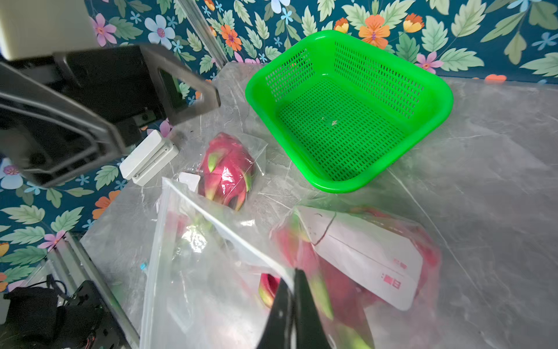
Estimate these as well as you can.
Query: How much is the width of the basket? (Unit: mm)
Result: 262 mm
Query: Depth-wise, which is further back, the basket or the dragon fruit at [227, 169]?
Result: the basket
